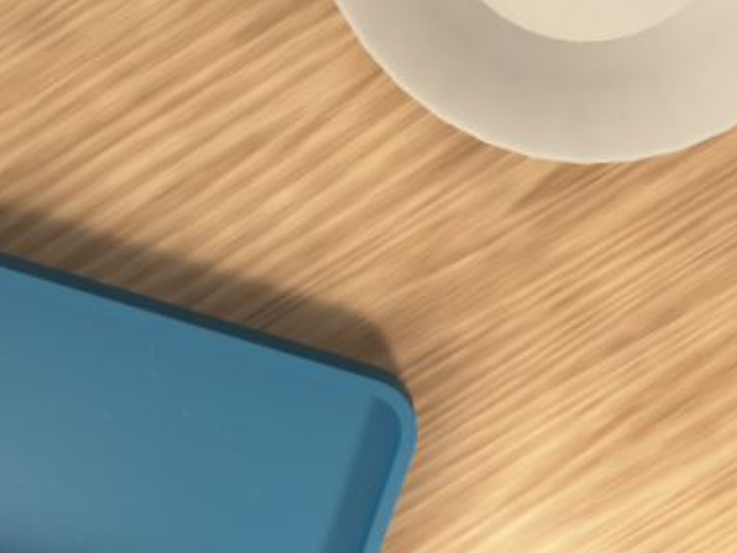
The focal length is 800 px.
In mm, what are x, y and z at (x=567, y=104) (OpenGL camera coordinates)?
(75, 65, -300)

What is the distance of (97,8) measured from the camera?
0.31 metres

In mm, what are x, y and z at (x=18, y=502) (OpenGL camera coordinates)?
(-144, -93, -339)

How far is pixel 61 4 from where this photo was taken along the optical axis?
308mm

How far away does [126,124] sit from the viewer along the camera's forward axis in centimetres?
31.6

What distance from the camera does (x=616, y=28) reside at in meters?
0.30

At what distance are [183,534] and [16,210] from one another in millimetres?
148

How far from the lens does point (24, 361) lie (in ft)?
1.08

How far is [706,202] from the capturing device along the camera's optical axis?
32.0 centimetres

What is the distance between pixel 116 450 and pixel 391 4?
20.8 centimetres

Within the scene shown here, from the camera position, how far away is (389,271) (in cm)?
32.5

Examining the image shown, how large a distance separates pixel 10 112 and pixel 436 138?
16.4cm

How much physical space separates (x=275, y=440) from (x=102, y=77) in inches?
6.25

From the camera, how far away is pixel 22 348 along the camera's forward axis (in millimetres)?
328
